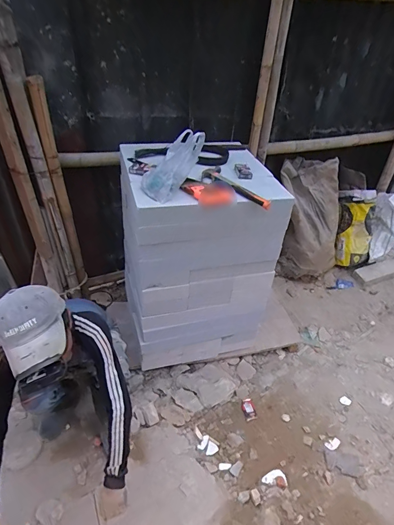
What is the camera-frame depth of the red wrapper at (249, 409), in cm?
161.9
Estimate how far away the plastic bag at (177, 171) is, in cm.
123.5
